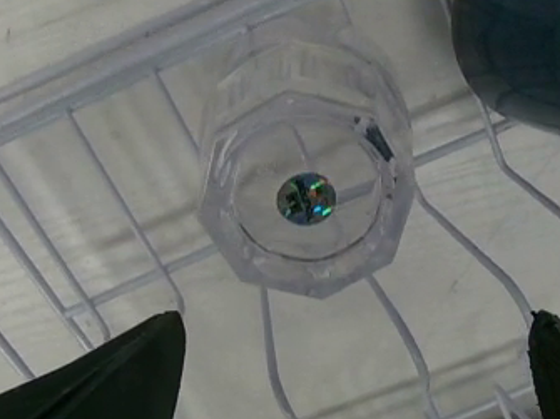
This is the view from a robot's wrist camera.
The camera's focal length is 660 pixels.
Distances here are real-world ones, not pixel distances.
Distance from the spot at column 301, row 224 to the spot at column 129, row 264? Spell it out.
Thirteen centimetres
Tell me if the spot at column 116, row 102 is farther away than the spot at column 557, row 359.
Yes
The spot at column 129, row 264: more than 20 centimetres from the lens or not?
Yes
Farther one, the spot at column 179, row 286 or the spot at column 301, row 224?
The spot at column 179, row 286
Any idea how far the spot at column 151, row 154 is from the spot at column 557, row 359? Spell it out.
Seventeen centimetres
